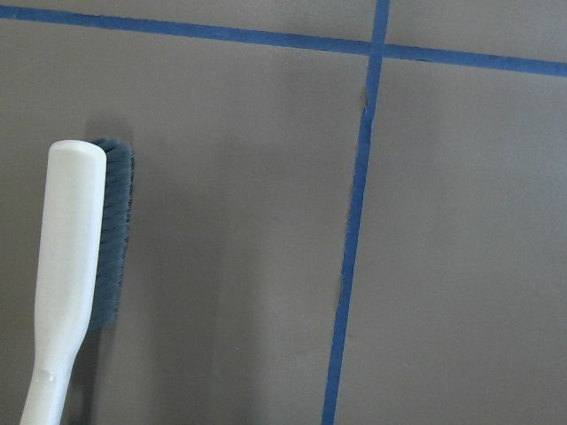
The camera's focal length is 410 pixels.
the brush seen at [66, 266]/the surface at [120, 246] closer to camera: The brush seen at [66, 266].
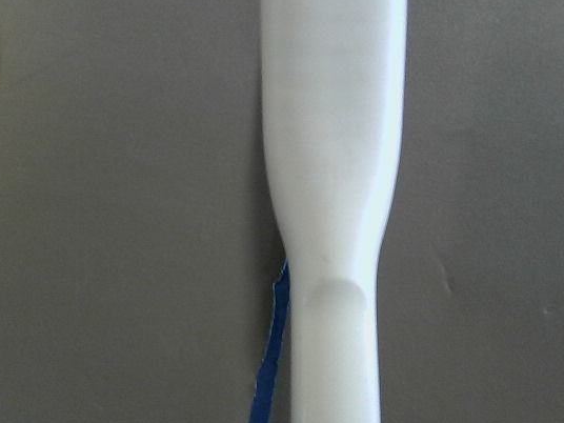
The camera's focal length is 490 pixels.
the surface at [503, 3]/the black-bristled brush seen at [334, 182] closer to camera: The black-bristled brush seen at [334, 182].
